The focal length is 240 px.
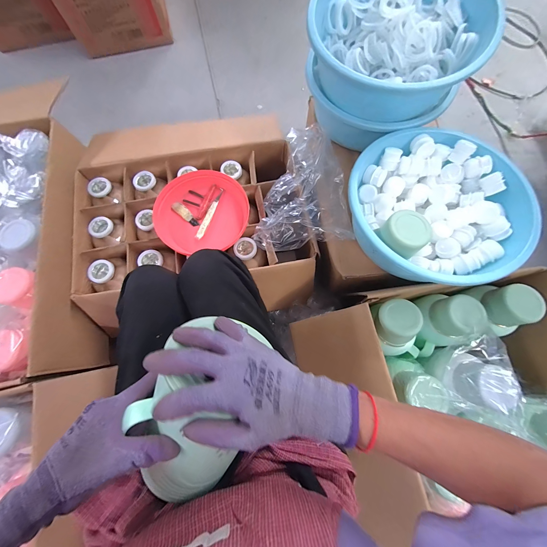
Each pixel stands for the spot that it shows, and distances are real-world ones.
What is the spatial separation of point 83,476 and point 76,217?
62.9 cm

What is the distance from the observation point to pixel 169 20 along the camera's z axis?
44.84 inches

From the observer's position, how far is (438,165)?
1.772 ft

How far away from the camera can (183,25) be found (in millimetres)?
1163

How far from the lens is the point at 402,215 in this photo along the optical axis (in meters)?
0.456

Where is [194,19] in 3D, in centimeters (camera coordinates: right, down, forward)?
(-38.4, -123.1, 117.5)

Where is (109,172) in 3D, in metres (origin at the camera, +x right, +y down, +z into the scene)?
(-0.467, -0.288, 0.691)

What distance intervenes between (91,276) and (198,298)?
15.37 inches

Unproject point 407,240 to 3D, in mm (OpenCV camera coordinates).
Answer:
(254, -61, 459)

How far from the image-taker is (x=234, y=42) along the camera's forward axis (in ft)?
3.872

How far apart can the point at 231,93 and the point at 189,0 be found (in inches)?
23.58

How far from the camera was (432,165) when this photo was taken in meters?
0.542

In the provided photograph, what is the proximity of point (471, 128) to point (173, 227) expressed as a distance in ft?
4.293

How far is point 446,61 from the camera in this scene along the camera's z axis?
1.681 ft

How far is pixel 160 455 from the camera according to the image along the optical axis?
0.237 meters

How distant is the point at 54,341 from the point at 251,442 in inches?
22.29

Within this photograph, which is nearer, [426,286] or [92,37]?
[426,286]

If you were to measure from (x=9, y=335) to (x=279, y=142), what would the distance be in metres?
0.772

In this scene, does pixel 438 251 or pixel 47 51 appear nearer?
pixel 438 251

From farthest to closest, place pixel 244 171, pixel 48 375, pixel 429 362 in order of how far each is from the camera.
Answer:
pixel 244 171
pixel 429 362
pixel 48 375

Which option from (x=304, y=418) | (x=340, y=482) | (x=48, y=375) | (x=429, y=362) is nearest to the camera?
(x=304, y=418)

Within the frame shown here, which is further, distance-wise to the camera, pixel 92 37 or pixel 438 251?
pixel 92 37

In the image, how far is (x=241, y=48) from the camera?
3.869 feet
